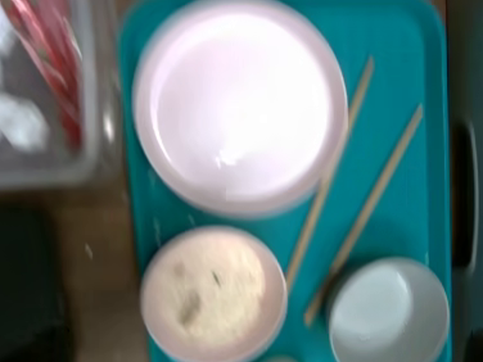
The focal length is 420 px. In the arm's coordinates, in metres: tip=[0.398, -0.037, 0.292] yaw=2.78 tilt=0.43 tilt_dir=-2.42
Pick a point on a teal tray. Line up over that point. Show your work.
Teal tray: pixel (379, 22)
Spot straight below the gripper: (198, 209)
Error right in the picture: about 0.169 m
Error up in the picture: about 0.177 m
Picture right, in the arm's axes = (cos(yaw), sin(yaw)) = (cos(2.78), sin(2.78)) = (-0.935, 0.354)
Picture up, in the arm's axes = (-sin(yaw), cos(yaw)) = (-0.354, -0.935)
Move = error right * picture right + error up * picture up = 0.169 * (-0.935, 0.354) + 0.177 * (-0.354, -0.935) = (-0.221, -0.106) m
New position = tip + move = (0.398, -0.037) + (-0.221, -0.106) = (0.177, -0.143) m
Distance to move = sqrt((-0.221)^2 + (-0.106)^2) = 0.245 m
Lined up to begin with (within 0.02 m)? 0.245 >= 0.02, so no
